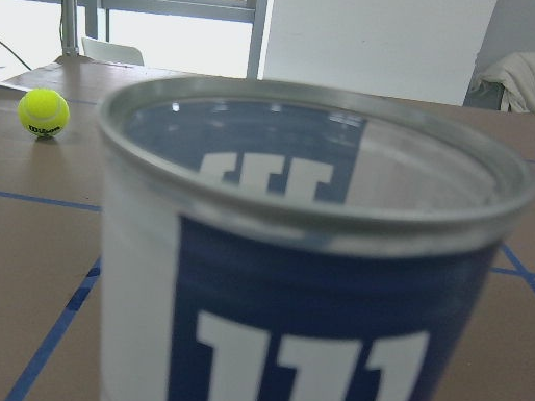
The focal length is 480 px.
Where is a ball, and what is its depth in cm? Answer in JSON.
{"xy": [42, 108], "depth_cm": 66.0}
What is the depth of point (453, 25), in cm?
211.4
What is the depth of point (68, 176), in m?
0.580
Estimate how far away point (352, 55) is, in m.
2.212
